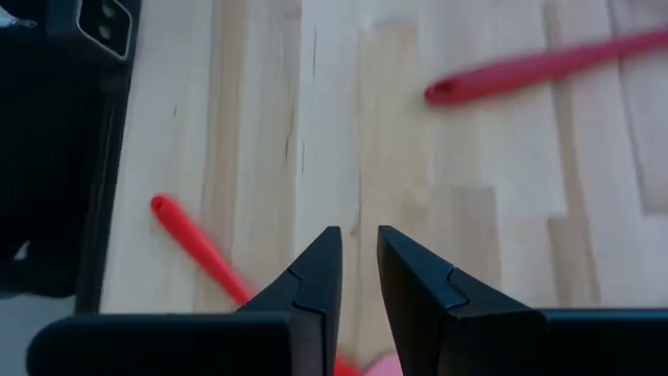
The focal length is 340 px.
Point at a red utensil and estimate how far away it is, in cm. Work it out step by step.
Pixel: (508, 74)
Endpoints: (543, 53), (550, 79)
Apparent size = sqrt((550 - 543)^2 + (79 - 53)^2) = 27 px
True size: about 1.8 cm
Distance = focal length * true size / apparent size = 340 * 1.8 / 27 = 22.7 cm
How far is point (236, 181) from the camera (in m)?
0.245
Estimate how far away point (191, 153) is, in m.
0.254
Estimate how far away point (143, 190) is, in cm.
25.2
